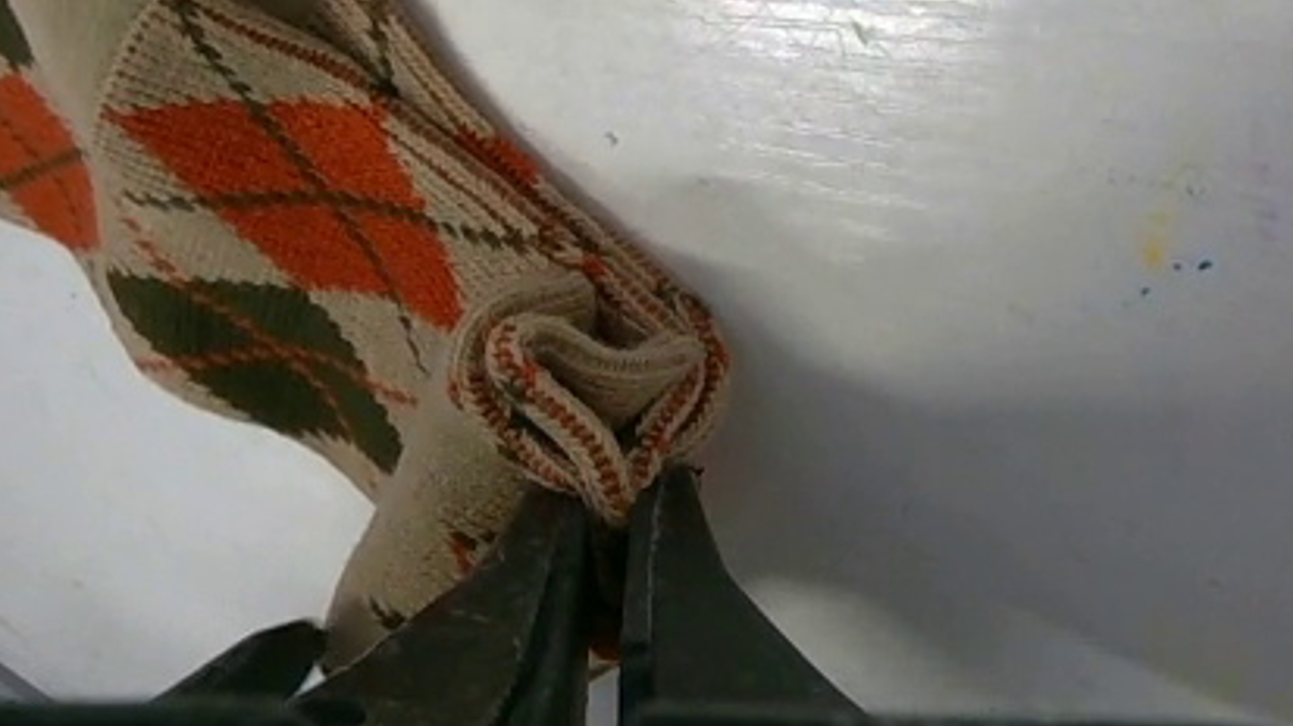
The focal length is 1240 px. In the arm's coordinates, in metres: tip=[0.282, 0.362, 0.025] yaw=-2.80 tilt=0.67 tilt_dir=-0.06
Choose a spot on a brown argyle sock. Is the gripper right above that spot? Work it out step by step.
Brown argyle sock: pixel (29, 10)
Spot straight below the gripper: (681, 431)
Offset right in the picture ≈ -0.084 m
Offset up in the picture ≈ 0.046 m
Picture right, in the arm's axes = (cos(yaw), sin(yaw)) = (cos(-2.80), sin(-2.80)) = (-0.942, -0.335)
Picture up, in the arm's axes = (-sin(yaw), cos(yaw)) = (0.335, -0.942)
Move = offset right * picture right + offset up * picture up = -0.084 * (-0.942, -0.335) + 0.046 * (0.335, -0.942) = (0.095, -0.015) m
New position = tip + move = (0.282, 0.362) + (0.095, -0.015) = (0.377, 0.347) m
Length of the move = sqrt(0.095^2 + (-0.015)^2) = 0.096 m
Lined up (within 0.02 m)? 0.096 >= 0.02, so no
